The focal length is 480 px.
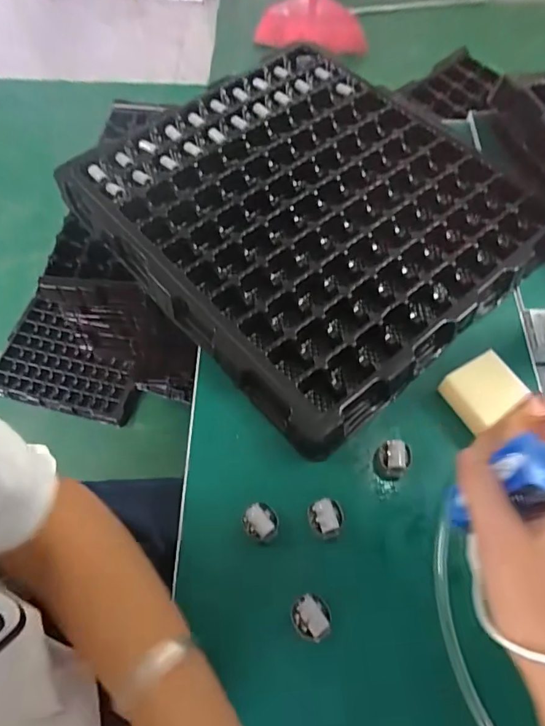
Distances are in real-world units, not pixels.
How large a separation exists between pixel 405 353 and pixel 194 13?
1.633 m

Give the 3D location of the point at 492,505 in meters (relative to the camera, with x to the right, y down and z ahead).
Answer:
(0.105, 0.068, 0.227)

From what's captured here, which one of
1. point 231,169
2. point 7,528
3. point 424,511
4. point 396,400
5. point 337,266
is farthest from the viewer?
point 231,169

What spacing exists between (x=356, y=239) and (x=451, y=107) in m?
0.358

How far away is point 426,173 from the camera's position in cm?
48.1

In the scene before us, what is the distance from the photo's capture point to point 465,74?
658 millimetres

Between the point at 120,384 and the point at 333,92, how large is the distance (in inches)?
34.37

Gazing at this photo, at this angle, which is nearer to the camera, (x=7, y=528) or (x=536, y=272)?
(x=7, y=528)

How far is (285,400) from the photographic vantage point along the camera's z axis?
386mm

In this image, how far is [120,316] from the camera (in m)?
0.604

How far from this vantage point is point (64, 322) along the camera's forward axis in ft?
4.130

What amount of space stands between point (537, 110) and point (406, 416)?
32.4 cm

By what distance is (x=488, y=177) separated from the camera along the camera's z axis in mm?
472

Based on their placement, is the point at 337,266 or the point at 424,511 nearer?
the point at 424,511

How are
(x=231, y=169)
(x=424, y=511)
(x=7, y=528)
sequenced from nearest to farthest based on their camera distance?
(x=7, y=528) < (x=424, y=511) < (x=231, y=169)

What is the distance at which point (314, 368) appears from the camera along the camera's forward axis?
1.258 ft

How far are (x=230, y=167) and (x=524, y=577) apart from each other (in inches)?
17.10

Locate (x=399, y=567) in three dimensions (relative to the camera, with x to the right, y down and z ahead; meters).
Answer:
(0.093, 0.150, 0.350)

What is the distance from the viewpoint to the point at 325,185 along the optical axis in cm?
47.8

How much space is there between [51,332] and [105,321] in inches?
29.54

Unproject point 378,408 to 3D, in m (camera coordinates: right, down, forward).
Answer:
(0.086, 0.037, 0.387)

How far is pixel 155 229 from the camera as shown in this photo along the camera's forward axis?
0.468 metres

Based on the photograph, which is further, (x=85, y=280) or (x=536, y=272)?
(x=85, y=280)
